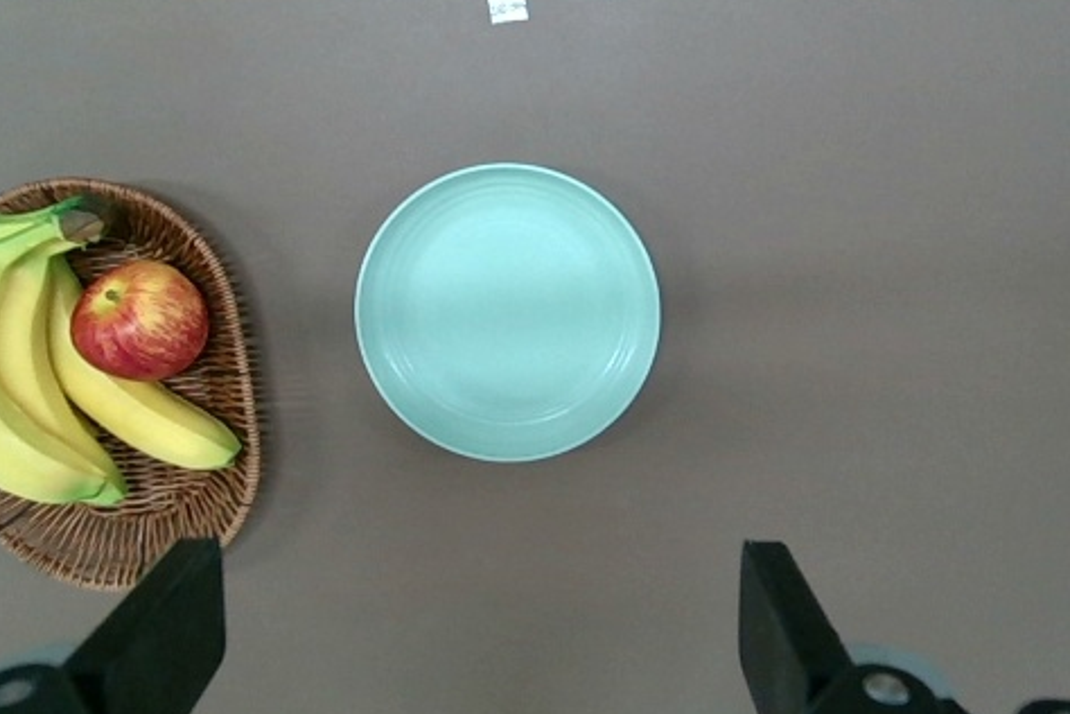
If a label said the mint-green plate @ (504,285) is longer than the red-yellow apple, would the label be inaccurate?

no

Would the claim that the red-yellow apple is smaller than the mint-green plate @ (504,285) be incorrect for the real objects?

no

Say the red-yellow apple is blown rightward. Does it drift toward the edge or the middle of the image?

the middle

